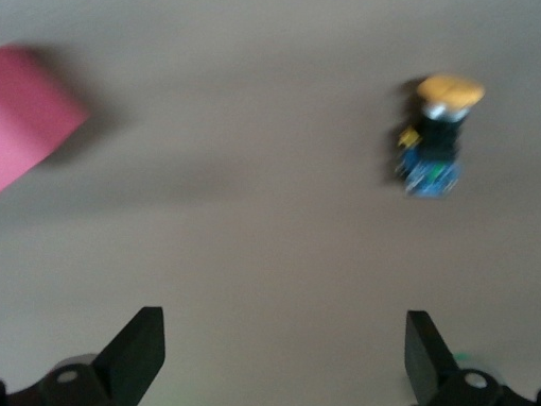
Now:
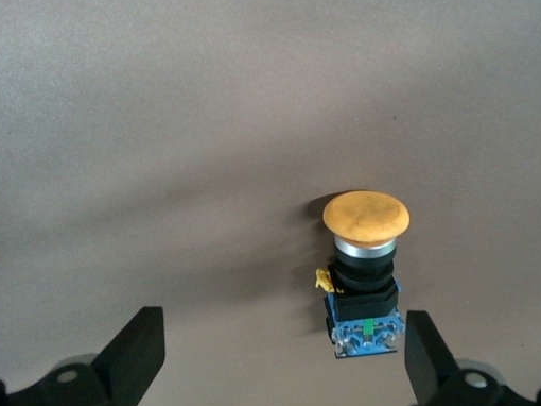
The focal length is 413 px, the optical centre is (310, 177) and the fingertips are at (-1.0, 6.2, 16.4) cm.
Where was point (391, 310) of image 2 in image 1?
[454, 162]
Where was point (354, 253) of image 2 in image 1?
[435, 117]
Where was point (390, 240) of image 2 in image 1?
[467, 107]
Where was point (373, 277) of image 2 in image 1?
[447, 135]
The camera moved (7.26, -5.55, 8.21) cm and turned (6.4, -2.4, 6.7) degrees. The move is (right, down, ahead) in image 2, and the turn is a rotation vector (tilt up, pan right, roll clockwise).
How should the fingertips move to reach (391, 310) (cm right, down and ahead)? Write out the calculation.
In image 1: (454, 162)
Lens distortion: small
Without the rotation = (454, 162) rotated by (-6.4, 2.4, -6.7) degrees = (474, 190)
Parallax in y = 190 - 310 = -120 px
Pixels from centre = 190 - 177 = 13 px
Depth = (focal length * move down - pixels from centre * move ahead) / parallax = (413 * (-5.55) - 13 * 8.21) / (-120) = (-2292.15 - 106.73) / (-120) = -2398.88 / (-120) = 20.0 cm
Right of the camera = (x - centre x) * depth / focal length = (391 - 310) * 20.0 / 413 = 3.9 cm
Down from the camera = (y - centre y) * depth / focal length = (310 - 177) * 20.0 / 413 = 6.4 cm
Offset = (right, down, depth) - fingertips = (3.9, 6.4, 20.0) - (-1.0, 6.2, 16.4) = (4.9, 0.2, 3.6) cm
Between the fingers? no
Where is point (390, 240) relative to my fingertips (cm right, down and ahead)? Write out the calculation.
In image 1: (467, 107)
Lens distortion: small
Without the rotation = (467, 107) rotated by (-6.4, 2.4, -6.7) degrees = (478, 134)
Parallax in y = 134 - 240 = -106 px
Pixels from centre = 134 - 177 = -43 px
Depth = (focal length * move down - pixels from centre * move ahead) / parallax = (413 * (-5.55) - (-43) * 8.21) / (-106) = (-2292.15 - (-353.03)) / (-106) = -1939.12 / (-106) = 18.3 cm
Right of the camera = (x - centre x) * depth / focal length = (390 - 310) * 18.3 / 413 = 3.5 cm
Down from the camera = (y - centre y) * depth / focal length = (240 - 177) * 18.3 / 413 = 2.8 cm
Offset = (right, down, depth) - fingertips = (3.5, 2.8, 18.3) - (-1.0, 6.2, 16.4) = (4.5, -3.4, 1.9) cm
Between the fingers? no
